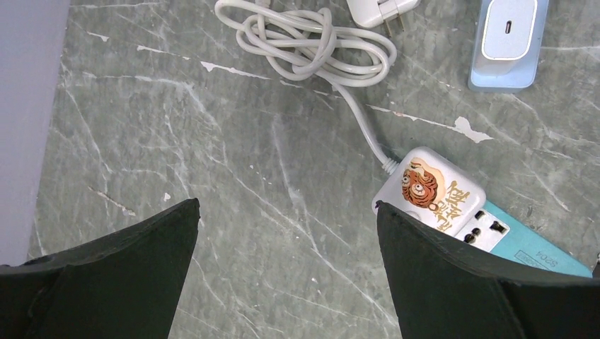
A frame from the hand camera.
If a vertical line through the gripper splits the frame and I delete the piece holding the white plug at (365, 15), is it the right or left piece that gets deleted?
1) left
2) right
2

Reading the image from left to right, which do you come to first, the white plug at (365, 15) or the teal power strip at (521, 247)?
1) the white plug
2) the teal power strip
1

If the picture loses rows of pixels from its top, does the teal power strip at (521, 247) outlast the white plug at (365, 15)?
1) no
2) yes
2

